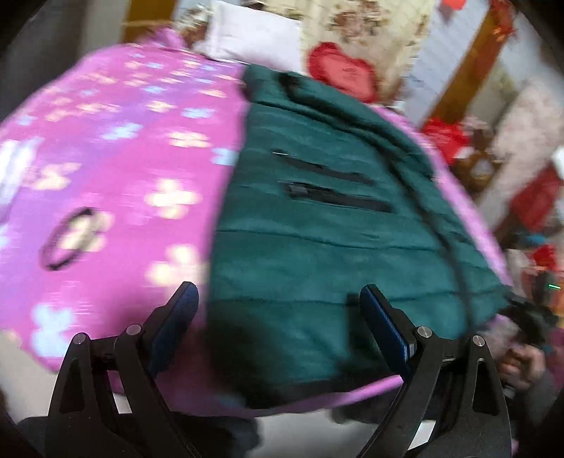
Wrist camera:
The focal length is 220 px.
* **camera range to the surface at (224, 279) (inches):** 4.4
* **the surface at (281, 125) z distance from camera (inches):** 9.4
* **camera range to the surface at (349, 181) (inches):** 8.2
